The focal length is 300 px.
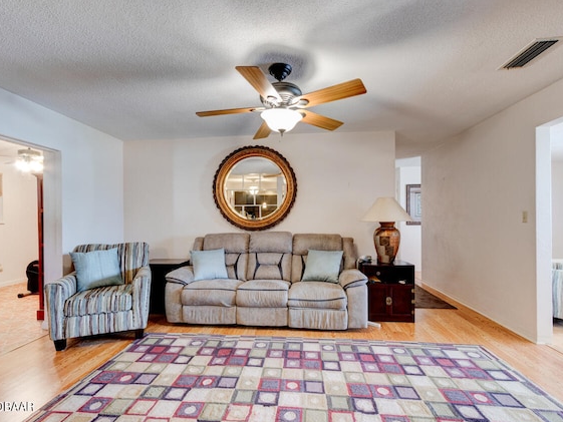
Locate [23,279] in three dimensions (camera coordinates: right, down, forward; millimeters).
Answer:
(-4859, 1285, 5500)

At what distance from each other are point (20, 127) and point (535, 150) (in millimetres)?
4884

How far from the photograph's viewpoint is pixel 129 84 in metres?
2.54

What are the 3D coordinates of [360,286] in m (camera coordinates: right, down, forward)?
(0.82, 0.78, 3.11)

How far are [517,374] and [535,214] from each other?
1.47m

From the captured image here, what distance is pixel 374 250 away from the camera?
4.10m

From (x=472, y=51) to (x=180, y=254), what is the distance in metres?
4.00

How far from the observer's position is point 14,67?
2227 millimetres

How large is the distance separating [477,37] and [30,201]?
7.13 m

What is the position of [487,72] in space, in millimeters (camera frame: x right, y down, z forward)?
(1620, -1091, 2379)

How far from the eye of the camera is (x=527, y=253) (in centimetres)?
296

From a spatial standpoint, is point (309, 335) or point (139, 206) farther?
point (139, 206)

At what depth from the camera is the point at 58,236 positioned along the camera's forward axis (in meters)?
3.28

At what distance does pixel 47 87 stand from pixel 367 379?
140 inches

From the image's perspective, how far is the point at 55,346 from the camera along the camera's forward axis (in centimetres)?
265

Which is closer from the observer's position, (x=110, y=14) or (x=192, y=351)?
(x=110, y=14)

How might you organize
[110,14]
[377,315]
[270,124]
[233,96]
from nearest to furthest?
[110,14]
[270,124]
[233,96]
[377,315]

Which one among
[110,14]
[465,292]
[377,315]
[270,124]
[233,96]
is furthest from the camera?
[465,292]

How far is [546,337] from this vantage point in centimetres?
281

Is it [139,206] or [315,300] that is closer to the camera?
[315,300]

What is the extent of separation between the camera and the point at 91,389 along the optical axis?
2.02 metres

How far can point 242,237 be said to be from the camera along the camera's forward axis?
12.8 ft

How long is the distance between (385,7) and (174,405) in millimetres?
2638
